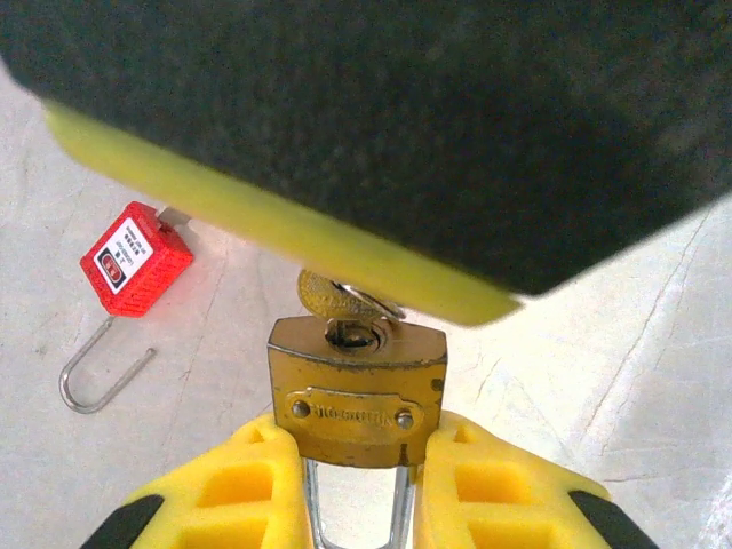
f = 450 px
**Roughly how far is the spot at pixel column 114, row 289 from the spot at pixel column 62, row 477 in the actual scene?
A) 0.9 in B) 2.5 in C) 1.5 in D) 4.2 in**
D)

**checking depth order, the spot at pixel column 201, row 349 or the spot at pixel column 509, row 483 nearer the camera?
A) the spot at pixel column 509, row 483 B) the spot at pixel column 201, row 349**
A)

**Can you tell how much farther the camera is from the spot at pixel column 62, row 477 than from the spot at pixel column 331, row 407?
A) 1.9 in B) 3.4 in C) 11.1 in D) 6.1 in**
D)

